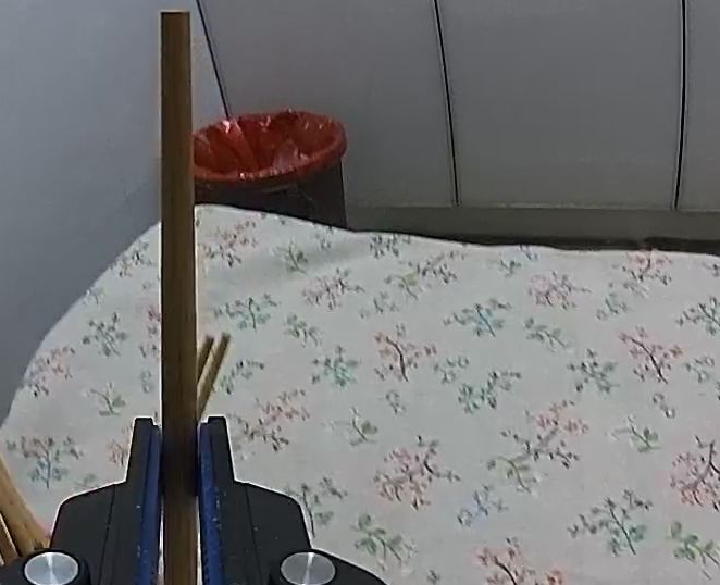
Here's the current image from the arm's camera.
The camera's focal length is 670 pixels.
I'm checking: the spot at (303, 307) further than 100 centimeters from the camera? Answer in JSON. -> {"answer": false}
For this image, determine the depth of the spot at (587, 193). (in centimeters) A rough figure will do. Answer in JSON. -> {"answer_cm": 110}
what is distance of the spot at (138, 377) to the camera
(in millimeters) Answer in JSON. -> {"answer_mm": 517}
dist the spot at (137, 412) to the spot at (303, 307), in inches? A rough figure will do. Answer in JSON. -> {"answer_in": 7}
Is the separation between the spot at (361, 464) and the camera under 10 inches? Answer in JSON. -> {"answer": false}
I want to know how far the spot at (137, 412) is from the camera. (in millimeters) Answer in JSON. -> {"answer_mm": 491}
